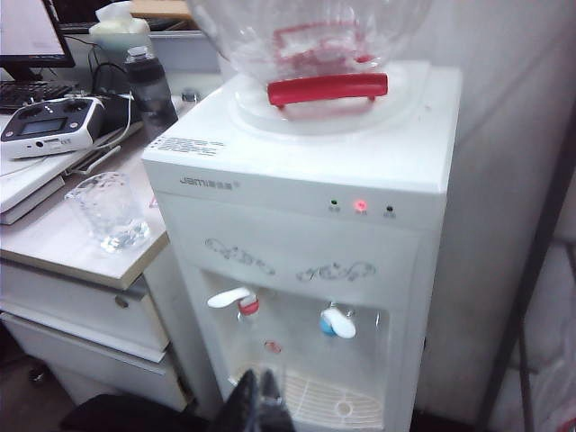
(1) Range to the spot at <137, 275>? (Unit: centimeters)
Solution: 60.1 cm
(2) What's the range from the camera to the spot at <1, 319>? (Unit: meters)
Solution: 0.846 m
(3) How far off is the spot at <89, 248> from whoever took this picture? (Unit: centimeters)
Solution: 62.5 cm
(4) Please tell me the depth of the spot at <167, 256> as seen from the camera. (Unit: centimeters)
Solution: 65.7 cm
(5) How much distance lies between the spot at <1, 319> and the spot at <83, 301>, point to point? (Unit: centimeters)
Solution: 30.9 cm
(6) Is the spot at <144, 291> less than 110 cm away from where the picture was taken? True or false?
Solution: True
